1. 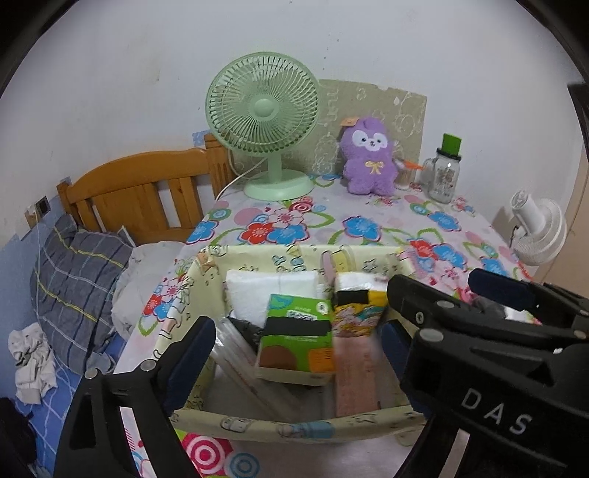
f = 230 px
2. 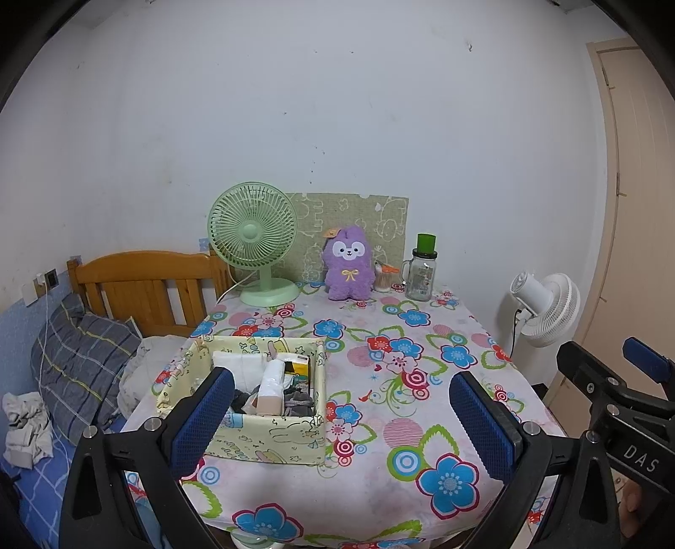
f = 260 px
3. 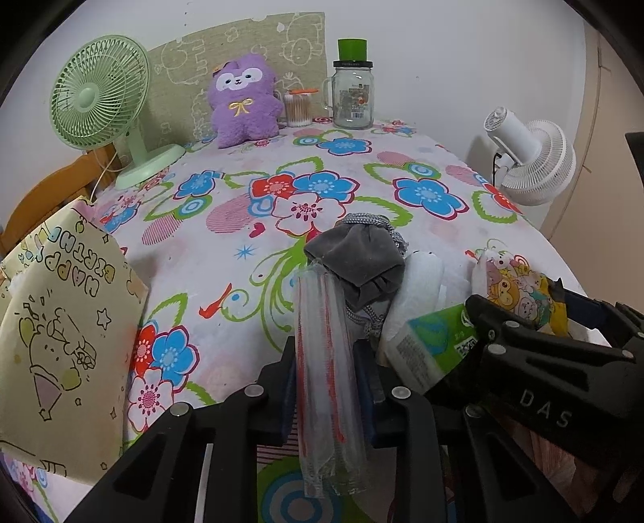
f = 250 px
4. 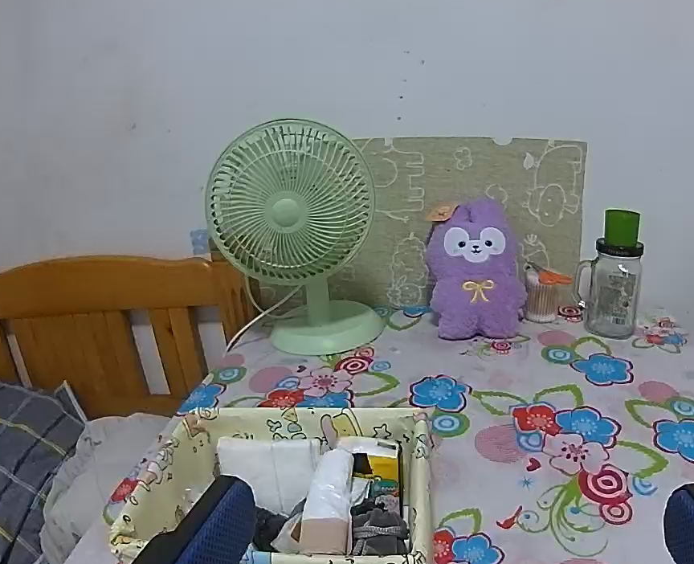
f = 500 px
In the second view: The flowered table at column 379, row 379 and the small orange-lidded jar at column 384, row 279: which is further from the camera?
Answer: The small orange-lidded jar.
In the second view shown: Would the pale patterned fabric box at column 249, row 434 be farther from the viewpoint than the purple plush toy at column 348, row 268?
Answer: No.
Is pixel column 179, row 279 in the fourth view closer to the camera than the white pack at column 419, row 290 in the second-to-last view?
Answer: No.
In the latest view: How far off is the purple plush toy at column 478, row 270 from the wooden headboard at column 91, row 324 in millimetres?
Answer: 780 millimetres.
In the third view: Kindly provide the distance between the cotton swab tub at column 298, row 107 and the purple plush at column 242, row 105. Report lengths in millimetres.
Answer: 117 millimetres.
